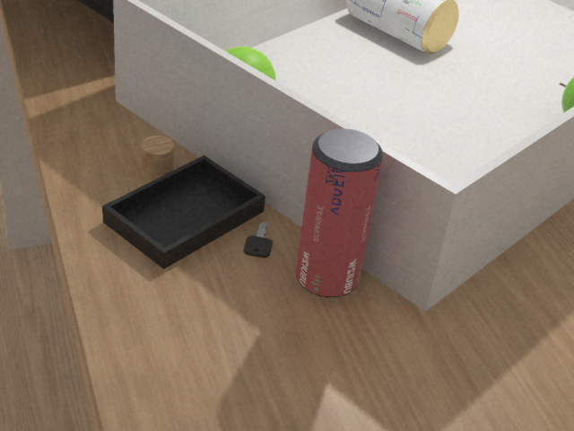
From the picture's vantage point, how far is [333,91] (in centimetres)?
101.7

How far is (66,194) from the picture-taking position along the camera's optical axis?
2.765 ft

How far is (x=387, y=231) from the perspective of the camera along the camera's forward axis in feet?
2.499

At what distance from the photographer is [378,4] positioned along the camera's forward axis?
109.5 cm

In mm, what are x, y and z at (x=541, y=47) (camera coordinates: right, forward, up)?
(305, 1142, 202)

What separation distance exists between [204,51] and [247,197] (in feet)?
0.438

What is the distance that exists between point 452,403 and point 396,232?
142 mm

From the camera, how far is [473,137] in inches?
38.24

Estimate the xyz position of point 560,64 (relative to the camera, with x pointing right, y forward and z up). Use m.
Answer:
(0.320, 1.112, 0.177)

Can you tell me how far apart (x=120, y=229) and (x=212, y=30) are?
0.302m

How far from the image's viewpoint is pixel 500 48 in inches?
44.48

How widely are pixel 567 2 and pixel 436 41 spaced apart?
0.251m

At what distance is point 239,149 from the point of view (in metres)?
0.855

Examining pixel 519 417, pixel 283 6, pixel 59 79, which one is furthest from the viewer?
pixel 283 6

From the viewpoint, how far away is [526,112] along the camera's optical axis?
3.345 ft

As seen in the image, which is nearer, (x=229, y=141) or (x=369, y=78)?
(x=229, y=141)

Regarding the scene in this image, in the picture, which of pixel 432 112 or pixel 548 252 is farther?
pixel 432 112

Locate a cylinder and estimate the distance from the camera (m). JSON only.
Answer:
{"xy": [157, 154], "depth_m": 0.862}

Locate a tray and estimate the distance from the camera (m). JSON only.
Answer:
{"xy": [183, 210], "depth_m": 0.836}
